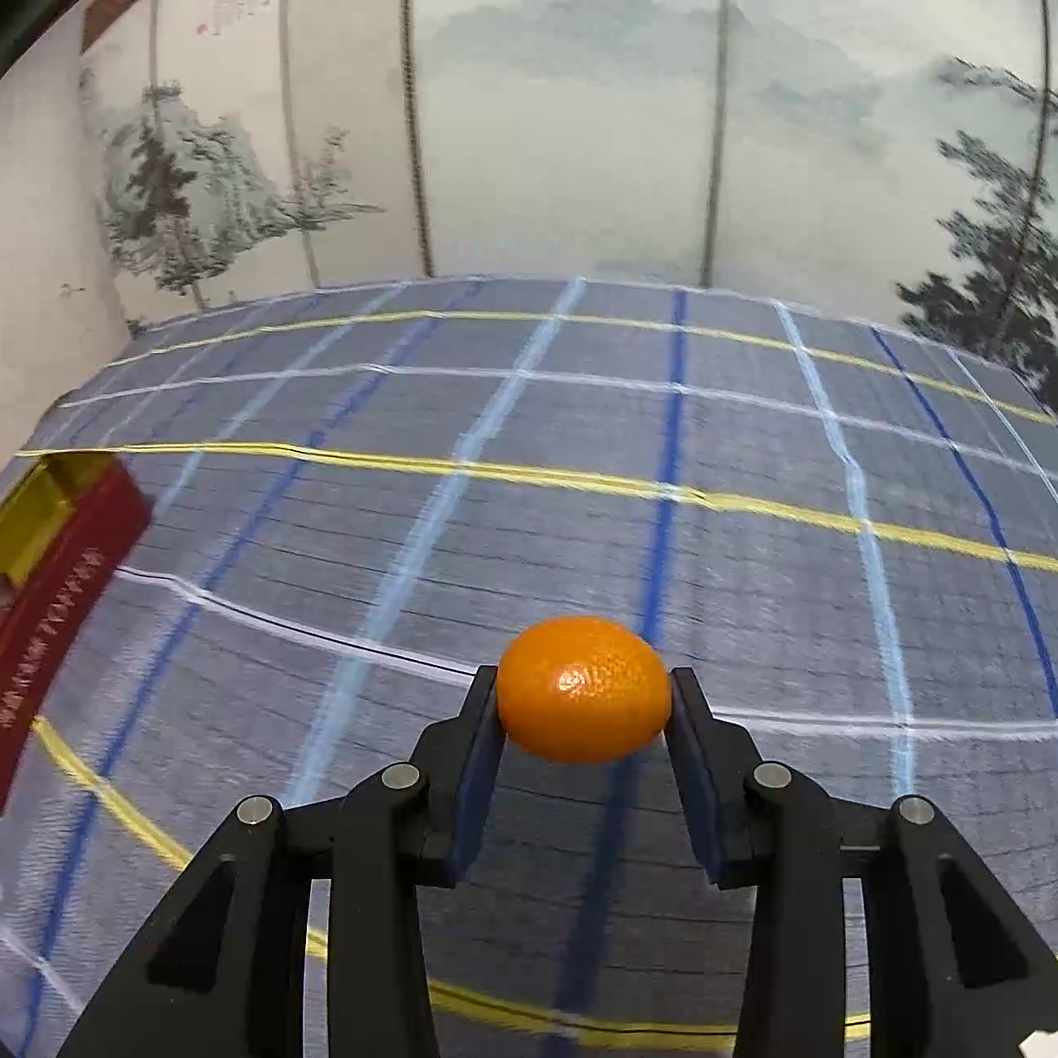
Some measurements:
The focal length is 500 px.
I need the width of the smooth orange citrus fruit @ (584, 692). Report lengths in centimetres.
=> Close to 3.6 centimetres.
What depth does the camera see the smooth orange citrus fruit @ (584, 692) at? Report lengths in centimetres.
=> Its depth is about 9.7 centimetres.
